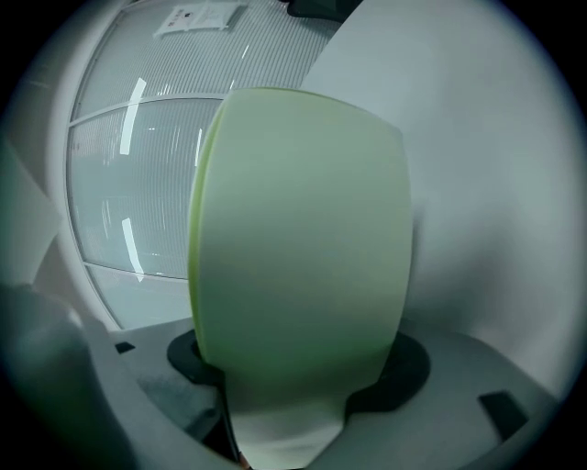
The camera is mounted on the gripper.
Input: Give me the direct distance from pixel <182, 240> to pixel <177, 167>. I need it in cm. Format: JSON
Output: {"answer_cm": 38.8}
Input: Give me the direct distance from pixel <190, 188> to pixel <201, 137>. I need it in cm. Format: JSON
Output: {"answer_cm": 25.5}
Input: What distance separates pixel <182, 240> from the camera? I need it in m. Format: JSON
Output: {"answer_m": 0.657}
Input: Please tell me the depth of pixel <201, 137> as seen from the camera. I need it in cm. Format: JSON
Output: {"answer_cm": 49.5}
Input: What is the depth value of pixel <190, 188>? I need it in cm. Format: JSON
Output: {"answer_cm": 57.5}
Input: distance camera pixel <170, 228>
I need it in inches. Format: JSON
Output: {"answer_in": 24.0}
